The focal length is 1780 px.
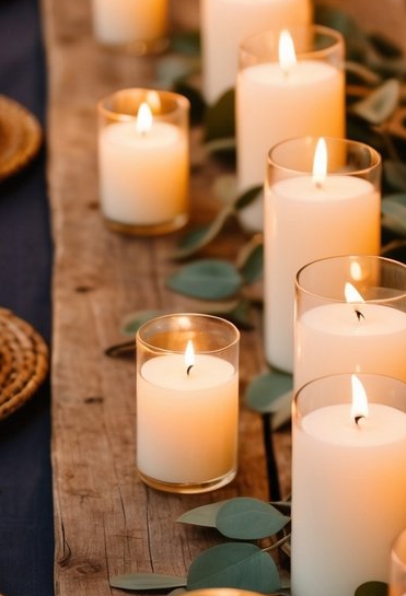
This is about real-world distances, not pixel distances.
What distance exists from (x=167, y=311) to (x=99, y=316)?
0.18 feet

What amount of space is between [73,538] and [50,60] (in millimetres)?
863

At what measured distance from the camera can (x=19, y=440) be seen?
51.4 inches

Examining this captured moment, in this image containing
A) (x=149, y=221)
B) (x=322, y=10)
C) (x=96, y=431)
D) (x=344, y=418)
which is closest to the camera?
(x=344, y=418)

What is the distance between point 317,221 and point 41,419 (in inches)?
10.0

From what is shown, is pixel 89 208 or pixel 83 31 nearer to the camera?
pixel 89 208

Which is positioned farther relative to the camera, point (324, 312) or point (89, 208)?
point (89, 208)

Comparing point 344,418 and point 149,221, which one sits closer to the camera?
point 344,418

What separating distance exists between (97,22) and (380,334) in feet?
2.96

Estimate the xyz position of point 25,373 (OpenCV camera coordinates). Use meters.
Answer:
(-0.13, 0.06, 1.36)

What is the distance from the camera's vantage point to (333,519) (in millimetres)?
1022

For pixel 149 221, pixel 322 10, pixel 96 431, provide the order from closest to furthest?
pixel 96 431 < pixel 149 221 < pixel 322 10

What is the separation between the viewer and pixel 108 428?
4.21 feet

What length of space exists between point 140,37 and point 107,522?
880 millimetres

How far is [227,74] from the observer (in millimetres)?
1717

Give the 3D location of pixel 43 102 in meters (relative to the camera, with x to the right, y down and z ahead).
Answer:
(-0.17, -0.21, 1.87)

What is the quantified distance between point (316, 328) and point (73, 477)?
0.21 m

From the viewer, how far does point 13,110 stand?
70.6 inches

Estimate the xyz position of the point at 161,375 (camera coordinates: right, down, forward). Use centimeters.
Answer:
(-3, 5, 119)

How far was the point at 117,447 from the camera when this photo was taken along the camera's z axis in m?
1.26

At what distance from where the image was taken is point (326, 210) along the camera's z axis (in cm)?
129

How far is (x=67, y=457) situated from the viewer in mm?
1245

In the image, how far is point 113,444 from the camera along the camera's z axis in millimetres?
1264
